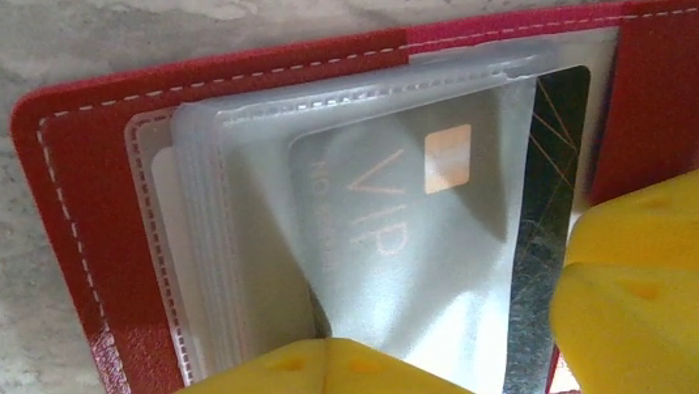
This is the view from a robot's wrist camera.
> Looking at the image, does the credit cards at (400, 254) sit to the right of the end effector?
yes
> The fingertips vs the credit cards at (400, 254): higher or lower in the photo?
lower
